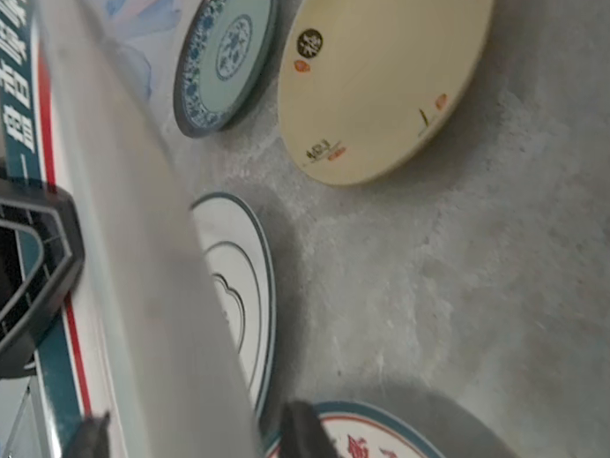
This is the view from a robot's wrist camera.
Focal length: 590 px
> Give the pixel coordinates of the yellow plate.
[385, 37]
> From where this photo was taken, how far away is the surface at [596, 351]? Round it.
23 centimeters
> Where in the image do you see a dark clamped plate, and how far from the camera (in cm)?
I don't see a dark clamped plate.
